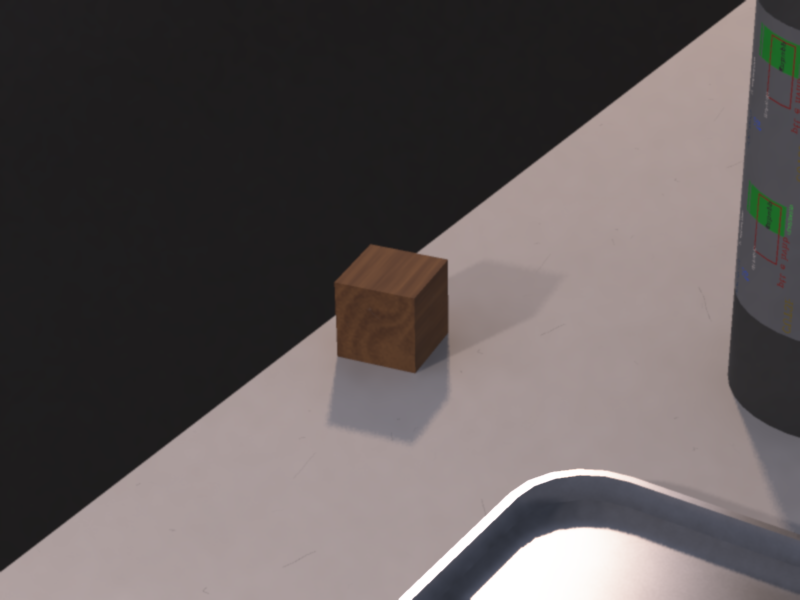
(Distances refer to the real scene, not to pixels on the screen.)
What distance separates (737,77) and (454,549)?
44.0 cm

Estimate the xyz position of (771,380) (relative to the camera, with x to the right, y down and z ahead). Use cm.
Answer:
(13.5, 2.9, 72.6)

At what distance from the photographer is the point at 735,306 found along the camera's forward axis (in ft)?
2.43

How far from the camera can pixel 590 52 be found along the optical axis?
149.0 centimetres

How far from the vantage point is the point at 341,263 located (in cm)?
125.9

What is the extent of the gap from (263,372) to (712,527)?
7.67 inches

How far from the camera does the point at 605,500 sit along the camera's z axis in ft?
2.26

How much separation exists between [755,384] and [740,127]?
0.841 feet

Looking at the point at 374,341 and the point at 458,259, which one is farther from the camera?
the point at 458,259

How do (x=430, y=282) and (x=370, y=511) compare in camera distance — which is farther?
(x=430, y=282)

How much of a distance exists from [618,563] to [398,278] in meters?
0.16

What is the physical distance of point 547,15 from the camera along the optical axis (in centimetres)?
141.4

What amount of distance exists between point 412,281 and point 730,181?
0.694ft

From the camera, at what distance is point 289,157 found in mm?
1176

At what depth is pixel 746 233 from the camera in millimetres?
719

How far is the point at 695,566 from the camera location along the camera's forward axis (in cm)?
65.7

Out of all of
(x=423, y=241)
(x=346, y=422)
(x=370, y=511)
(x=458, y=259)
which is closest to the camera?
(x=370, y=511)

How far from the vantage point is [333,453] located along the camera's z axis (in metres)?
0.72

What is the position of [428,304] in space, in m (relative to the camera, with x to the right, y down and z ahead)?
(0.011, 0.002, 0.770)

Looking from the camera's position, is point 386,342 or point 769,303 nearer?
point 769,303

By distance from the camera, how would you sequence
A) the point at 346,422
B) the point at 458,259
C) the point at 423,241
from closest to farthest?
the point at 346,422, the point at 458,259, the point at 423,241

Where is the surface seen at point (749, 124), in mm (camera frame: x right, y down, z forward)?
(124, -62, 705)

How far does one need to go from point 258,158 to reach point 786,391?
0.49 metres
